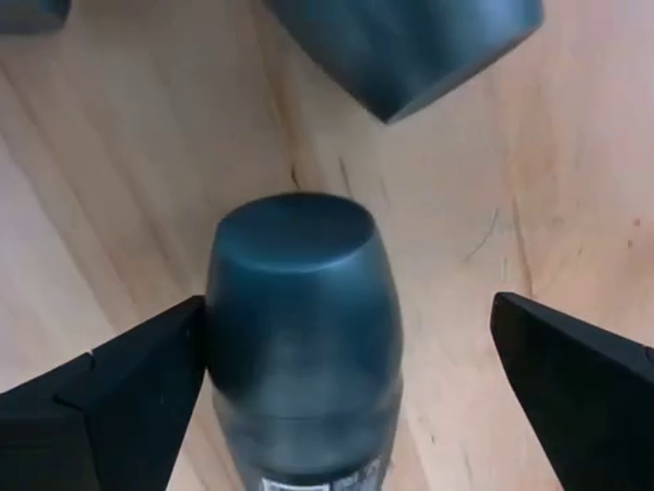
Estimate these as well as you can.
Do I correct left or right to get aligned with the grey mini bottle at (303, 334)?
left

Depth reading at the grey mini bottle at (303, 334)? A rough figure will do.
0.08 m

